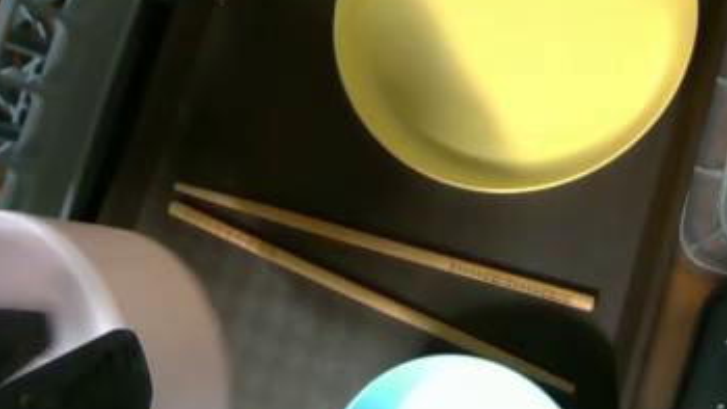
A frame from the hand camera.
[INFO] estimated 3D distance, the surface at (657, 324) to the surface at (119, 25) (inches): 12.8
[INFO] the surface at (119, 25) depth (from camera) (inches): 15.4
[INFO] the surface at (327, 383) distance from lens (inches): 14.4
